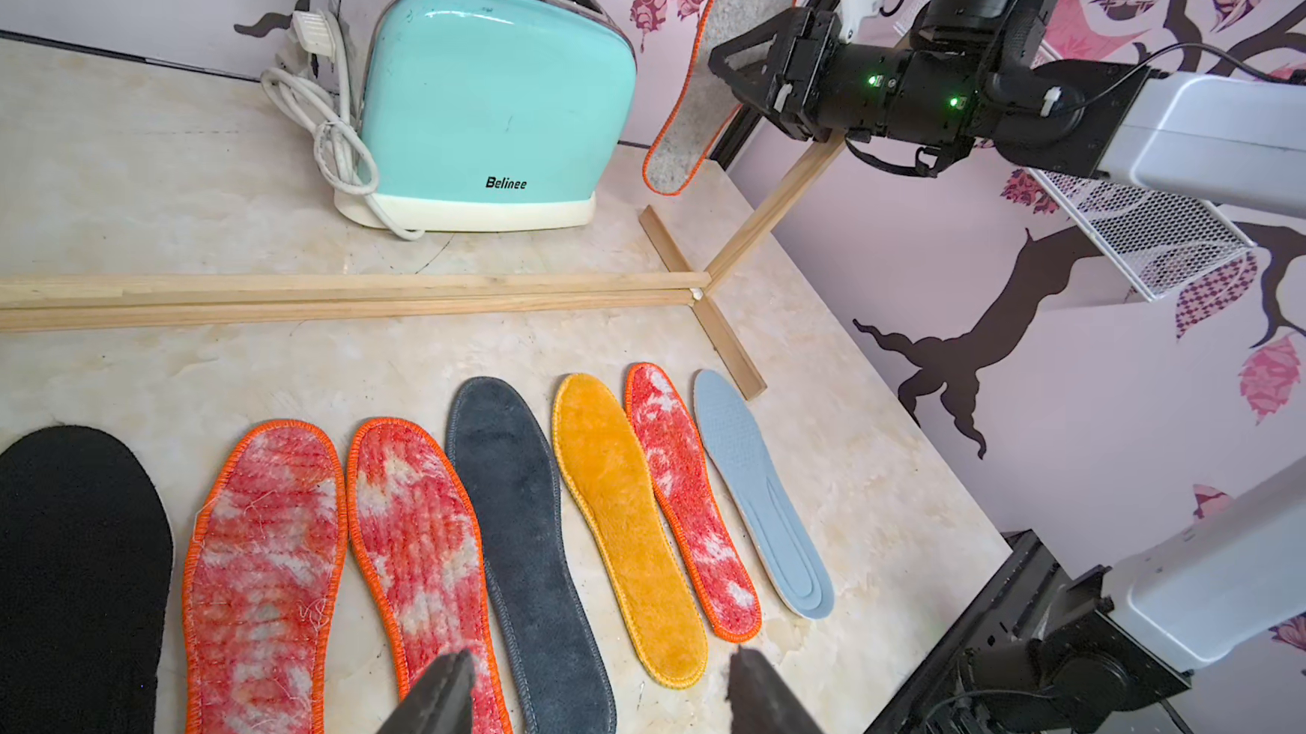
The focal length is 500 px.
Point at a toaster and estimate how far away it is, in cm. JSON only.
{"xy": [489, 58], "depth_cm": 37.2}
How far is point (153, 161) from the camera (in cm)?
38.2
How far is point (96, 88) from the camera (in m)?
0.39
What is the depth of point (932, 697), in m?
0.43
